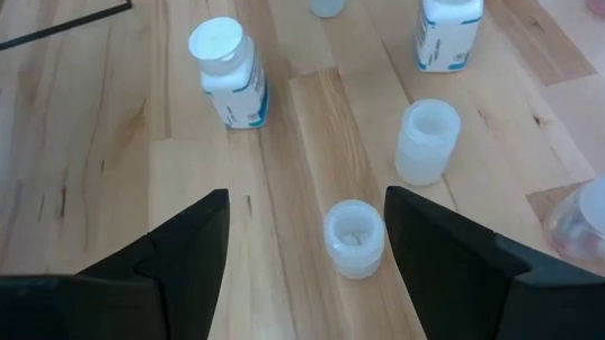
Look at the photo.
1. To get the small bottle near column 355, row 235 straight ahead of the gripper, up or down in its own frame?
Down
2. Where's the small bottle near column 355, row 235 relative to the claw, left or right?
Right
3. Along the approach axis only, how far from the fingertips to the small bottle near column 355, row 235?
0.065 m
